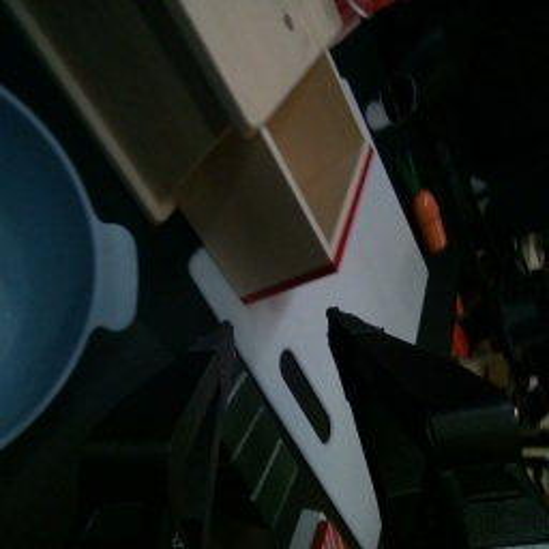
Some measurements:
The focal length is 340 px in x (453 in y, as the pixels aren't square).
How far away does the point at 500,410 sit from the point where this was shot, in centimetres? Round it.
about 7cm
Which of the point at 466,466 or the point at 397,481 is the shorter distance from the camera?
the point at 466,466
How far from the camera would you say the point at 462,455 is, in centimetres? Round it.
about 7cm
